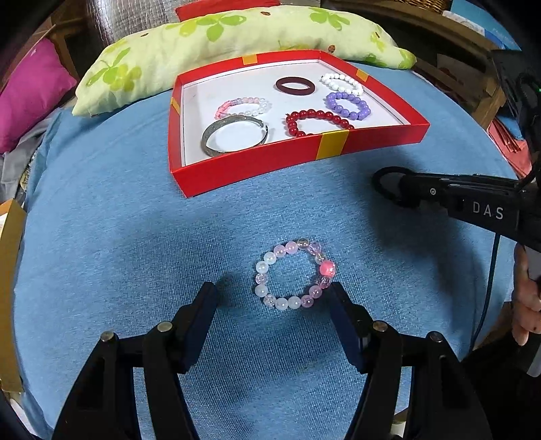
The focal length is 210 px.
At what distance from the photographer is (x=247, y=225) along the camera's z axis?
0.145 m

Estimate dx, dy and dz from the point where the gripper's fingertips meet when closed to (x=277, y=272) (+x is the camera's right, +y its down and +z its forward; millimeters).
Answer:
(5, -9, 0)

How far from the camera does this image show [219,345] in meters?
0.112

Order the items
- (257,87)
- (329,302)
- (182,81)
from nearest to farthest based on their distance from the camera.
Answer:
(329,302)
(257,87)
(182,81)

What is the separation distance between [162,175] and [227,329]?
0.149 metres

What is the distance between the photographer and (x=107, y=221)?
6.10 inches

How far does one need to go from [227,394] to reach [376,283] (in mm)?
121

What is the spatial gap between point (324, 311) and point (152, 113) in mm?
338

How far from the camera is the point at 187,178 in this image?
14.0 centimetres

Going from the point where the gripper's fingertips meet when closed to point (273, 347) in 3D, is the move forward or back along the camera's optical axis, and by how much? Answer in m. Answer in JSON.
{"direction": "back", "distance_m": 0.019}

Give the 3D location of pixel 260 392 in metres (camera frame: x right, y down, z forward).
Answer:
(-0.006, 0.099, 0.101)

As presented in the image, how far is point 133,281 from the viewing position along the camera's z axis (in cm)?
12.9

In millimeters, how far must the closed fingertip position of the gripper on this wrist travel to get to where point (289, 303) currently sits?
18

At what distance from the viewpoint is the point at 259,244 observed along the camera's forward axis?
0.138 m

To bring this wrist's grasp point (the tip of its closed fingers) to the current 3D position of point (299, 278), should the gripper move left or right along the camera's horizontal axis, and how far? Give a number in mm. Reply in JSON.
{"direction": "right", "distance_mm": 19}

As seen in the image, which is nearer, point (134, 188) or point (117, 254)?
point (117, 254)

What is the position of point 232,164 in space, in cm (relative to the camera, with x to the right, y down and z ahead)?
(-2.7, -4.9, 14.3)

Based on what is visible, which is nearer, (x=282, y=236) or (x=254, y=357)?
(x=254, y=357)

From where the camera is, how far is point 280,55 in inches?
10.68

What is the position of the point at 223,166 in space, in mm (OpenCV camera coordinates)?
(-34, -48, 141)

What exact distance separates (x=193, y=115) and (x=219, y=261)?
0.191 meters

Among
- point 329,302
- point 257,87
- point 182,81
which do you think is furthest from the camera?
point 182,81

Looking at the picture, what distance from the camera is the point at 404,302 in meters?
0.115

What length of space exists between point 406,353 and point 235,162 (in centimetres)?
15.2

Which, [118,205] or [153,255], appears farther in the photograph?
[118,205]

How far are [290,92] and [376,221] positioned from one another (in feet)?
0.626

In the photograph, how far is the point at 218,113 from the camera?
0.202 m
